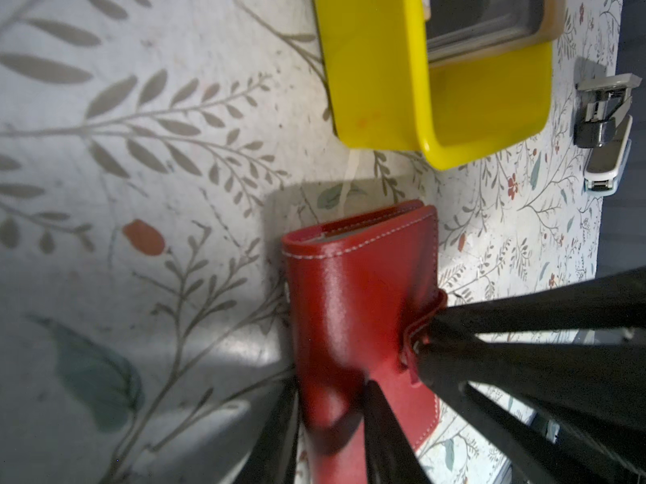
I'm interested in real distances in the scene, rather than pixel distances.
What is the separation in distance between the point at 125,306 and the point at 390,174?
10.0 cm

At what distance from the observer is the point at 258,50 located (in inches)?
3.04

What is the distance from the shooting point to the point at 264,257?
85 millimetres

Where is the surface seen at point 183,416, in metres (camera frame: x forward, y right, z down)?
(0.076, -0.039, 0.045)

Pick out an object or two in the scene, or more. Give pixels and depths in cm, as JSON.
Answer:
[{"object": "stapler", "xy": [605, 133], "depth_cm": 26.7}, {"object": "credit cards", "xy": [486, 25], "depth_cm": 7.4}]

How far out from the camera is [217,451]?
0.083 m

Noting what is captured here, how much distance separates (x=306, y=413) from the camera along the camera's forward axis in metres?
0.085

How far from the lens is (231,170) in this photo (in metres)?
0.076

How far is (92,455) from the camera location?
6.4 centimetres

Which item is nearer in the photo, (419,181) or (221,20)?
(221,20)

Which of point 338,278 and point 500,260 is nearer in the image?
point 338,278

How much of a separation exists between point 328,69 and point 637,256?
638 mm

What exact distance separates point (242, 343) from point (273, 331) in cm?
1.0

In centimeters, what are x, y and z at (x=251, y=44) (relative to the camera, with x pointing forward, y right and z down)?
(7.6, -2.0, -5.2)

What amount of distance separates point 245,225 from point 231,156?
0.018 metres

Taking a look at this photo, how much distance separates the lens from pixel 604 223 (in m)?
0.465

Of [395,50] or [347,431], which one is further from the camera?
[347,431]

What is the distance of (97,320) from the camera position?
62mm
